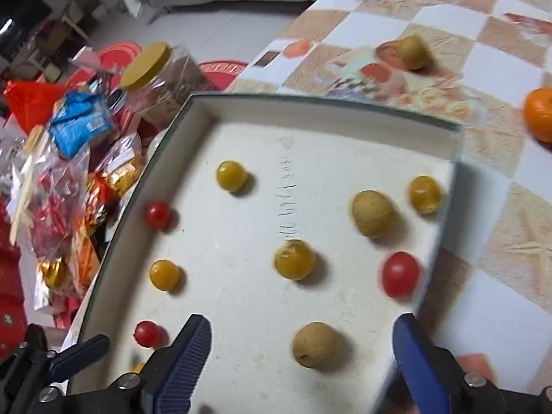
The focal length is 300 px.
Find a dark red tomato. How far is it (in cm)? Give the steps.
Pixel: (400, 274)
Opposite edges: (391, 297), (407, 253)
Span in pixels = sqrt((407 - 391)^2 + (297 - 253)^2) = 47 px
Physical span ≈ 2.4 cm
Depth = focal length * physical span / span in pixels = 300 * 2.4 / 47 = 15.3 cm
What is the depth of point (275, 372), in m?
0.166
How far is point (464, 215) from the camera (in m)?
0.162
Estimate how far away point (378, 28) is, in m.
0.230
